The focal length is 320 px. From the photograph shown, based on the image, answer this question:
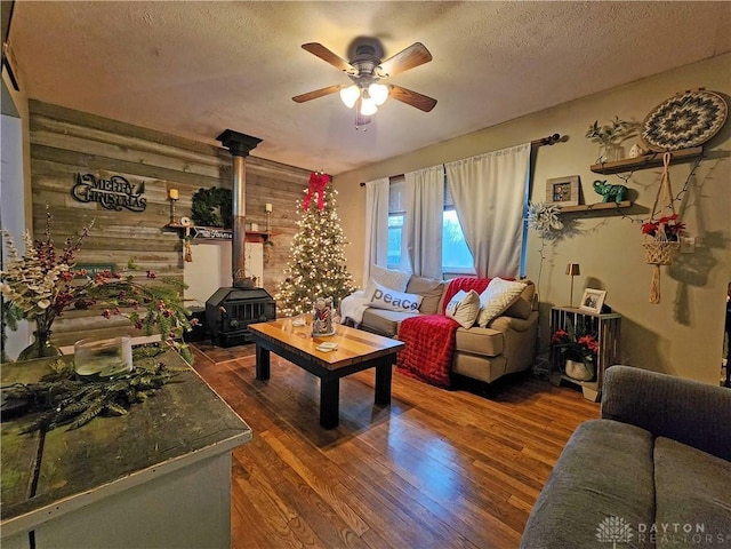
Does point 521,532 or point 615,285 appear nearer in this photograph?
point 521,532

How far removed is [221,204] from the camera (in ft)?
14.2

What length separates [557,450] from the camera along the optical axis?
1859 millimetres

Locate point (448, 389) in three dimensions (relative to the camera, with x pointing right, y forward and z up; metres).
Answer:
(0.71, 2.72, -0.98)

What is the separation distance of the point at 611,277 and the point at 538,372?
41.8 inches

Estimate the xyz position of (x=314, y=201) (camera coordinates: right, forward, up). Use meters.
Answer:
(-0.72, 4.51, 1.03)

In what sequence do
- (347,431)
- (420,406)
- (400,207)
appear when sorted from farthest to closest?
1. (400,207)
2. (420,406)
3. (347,431)

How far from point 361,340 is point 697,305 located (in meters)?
2.49

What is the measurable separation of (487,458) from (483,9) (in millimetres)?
2585

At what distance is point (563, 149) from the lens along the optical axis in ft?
9.77

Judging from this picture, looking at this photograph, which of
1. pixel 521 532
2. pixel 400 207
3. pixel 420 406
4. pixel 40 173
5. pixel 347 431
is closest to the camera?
pixel 521 532

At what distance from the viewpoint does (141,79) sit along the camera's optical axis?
2.70 meters

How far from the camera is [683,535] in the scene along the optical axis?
2.55ft

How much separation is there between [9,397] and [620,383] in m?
2.04

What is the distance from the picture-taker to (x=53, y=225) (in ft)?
10.7

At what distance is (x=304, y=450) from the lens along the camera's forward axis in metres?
1.84

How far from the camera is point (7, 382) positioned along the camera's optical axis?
884mm

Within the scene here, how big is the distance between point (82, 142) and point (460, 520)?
184 inches

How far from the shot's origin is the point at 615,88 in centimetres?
267

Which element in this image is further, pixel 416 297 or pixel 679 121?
pixel 416 297

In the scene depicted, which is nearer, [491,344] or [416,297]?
[491,344]

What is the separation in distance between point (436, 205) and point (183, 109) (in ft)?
9.63

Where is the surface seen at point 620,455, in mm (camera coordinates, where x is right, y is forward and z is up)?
(855, 1067, -606)
